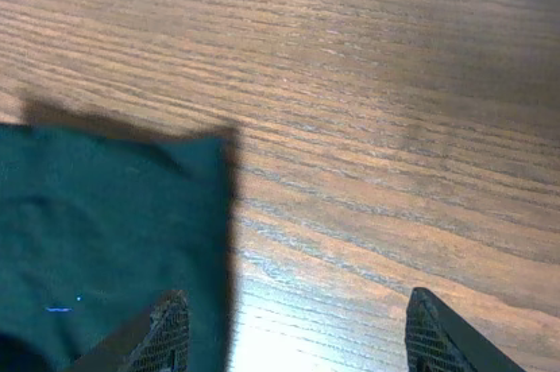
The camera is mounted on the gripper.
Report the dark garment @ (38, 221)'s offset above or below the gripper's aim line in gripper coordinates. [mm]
down 77 mm
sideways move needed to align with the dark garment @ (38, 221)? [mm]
left 165 mm
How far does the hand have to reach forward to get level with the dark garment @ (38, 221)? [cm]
approx. 16.3 cm
